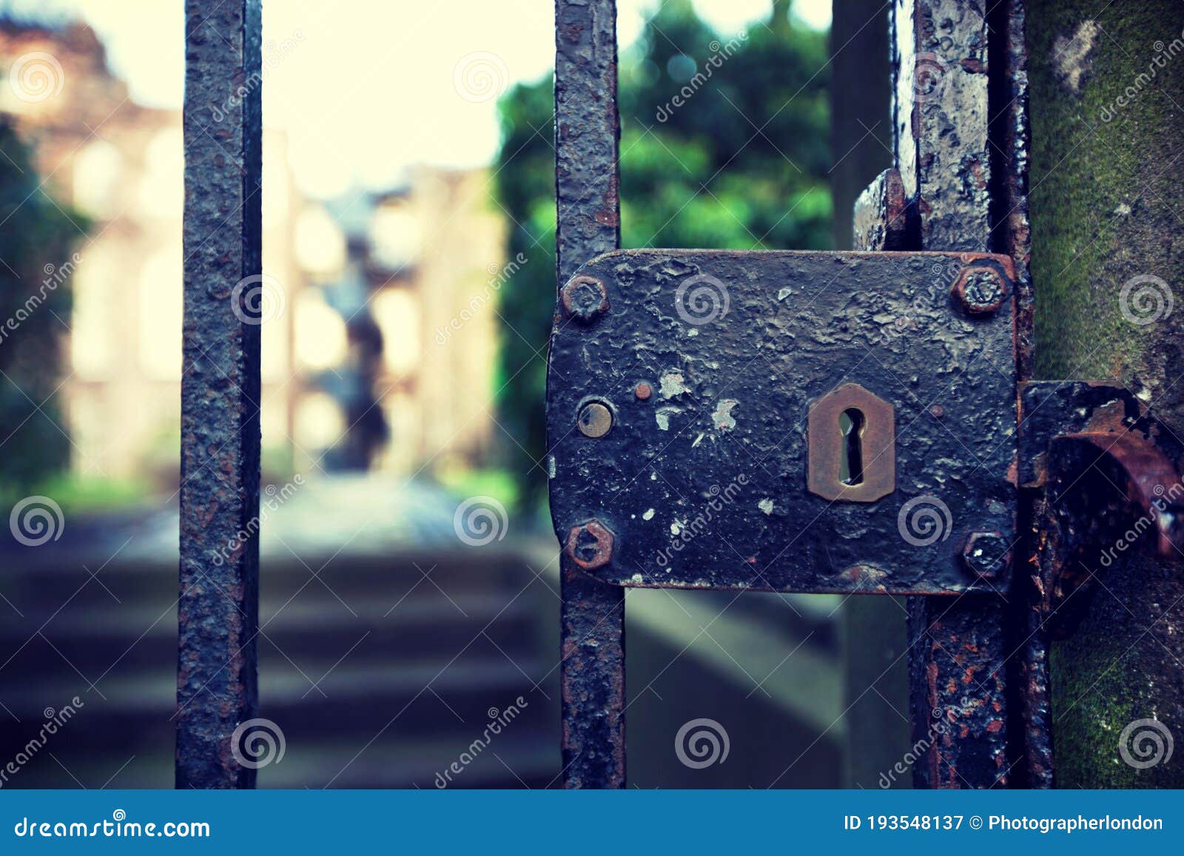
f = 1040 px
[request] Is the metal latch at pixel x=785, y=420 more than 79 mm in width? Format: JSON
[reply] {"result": true}
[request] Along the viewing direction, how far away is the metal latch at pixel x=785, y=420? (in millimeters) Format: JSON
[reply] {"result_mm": 388}
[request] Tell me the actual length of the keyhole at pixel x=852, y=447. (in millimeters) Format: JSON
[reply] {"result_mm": 29}
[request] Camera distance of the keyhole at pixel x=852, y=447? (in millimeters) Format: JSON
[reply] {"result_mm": 399}
